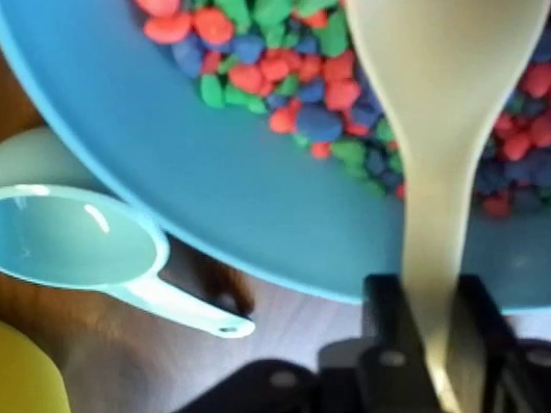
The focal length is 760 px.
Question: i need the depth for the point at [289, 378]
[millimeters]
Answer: 118 millimeters

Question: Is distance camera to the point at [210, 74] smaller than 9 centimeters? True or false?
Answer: false

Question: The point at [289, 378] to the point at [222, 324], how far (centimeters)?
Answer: 20 centimeters

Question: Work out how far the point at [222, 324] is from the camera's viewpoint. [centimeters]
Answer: 31 centimeters

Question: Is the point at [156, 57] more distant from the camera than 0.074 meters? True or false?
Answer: true

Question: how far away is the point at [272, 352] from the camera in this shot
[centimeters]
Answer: 35 centimeters

